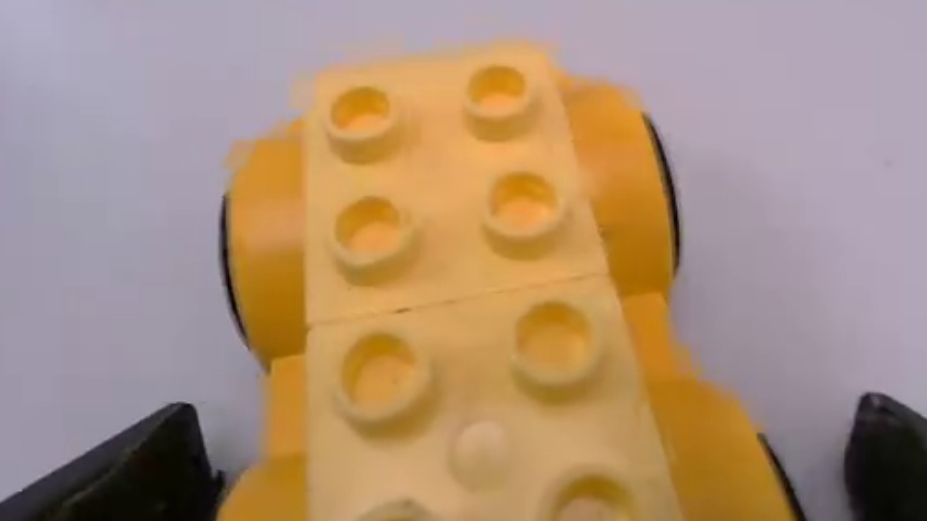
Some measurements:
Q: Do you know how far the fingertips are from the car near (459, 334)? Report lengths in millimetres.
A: roughly 31 millimetres
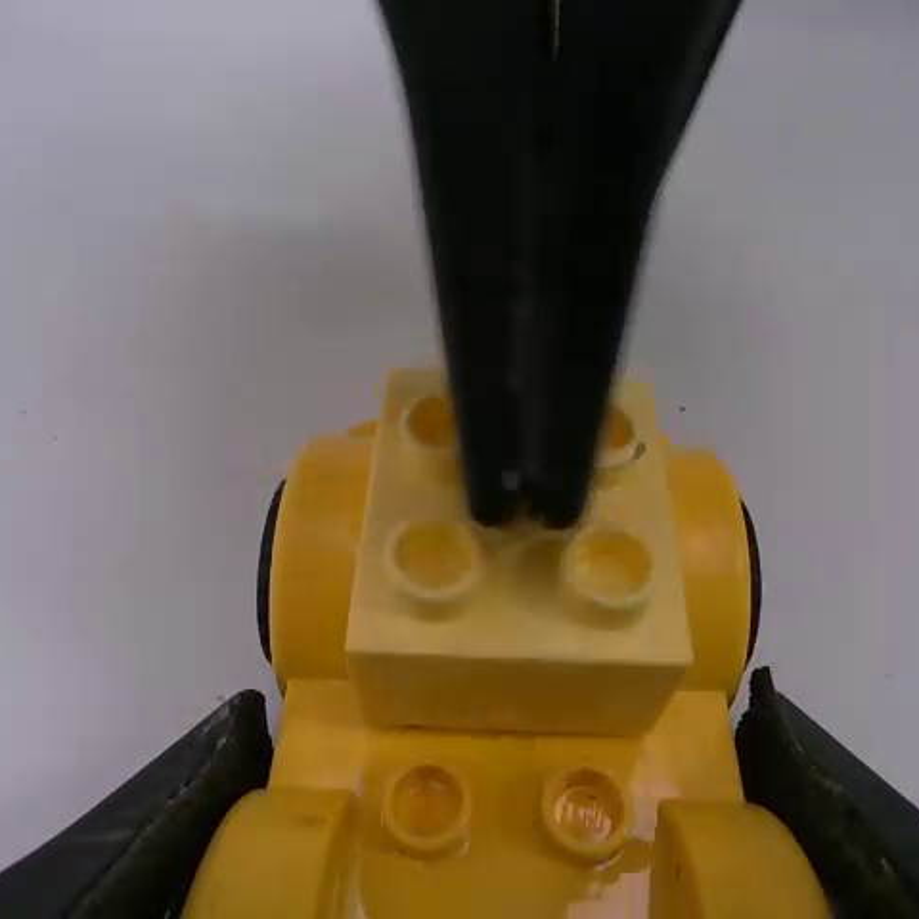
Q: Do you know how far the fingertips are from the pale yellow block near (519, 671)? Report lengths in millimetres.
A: roughly 31 millimetres
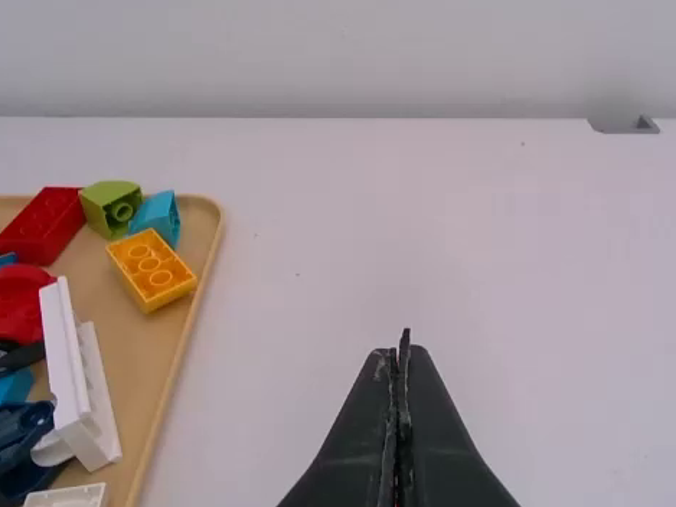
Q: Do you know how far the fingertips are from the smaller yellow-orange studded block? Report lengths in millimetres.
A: roughly 296 millimetres
